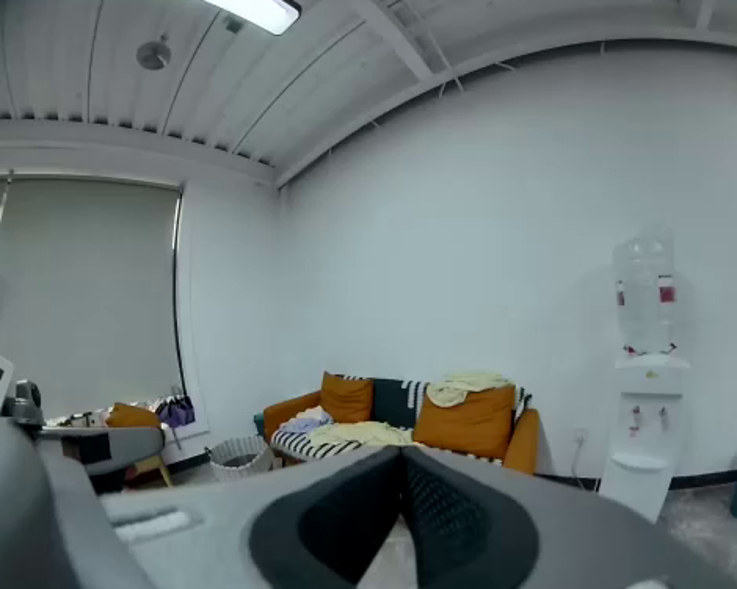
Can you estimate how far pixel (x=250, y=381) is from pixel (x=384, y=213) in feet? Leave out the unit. 6.4
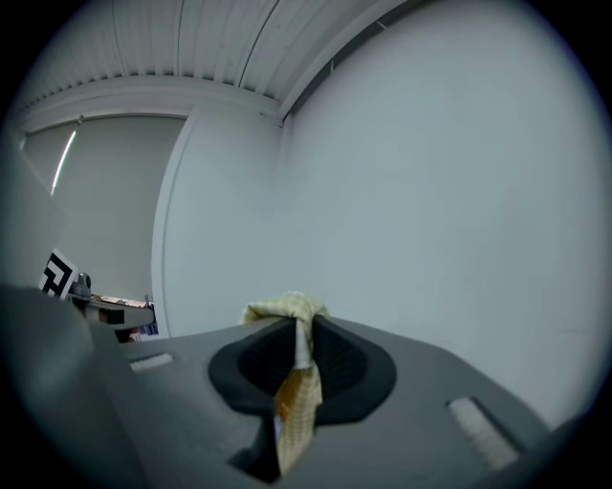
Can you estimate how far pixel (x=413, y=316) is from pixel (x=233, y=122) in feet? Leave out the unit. 6.5
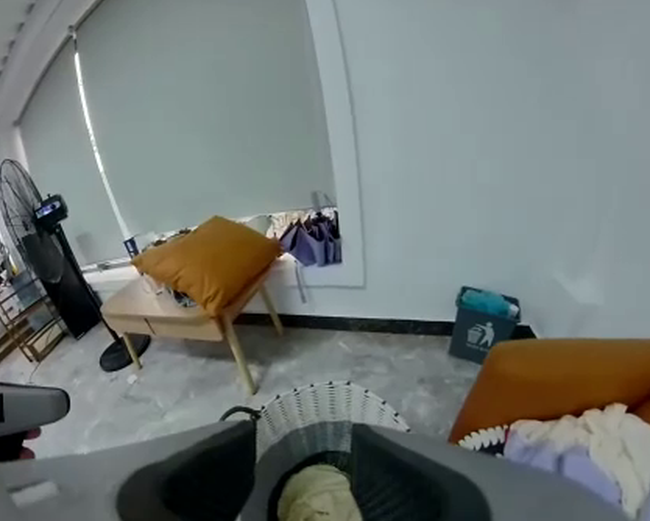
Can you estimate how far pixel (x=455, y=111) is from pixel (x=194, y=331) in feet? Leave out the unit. 4.1
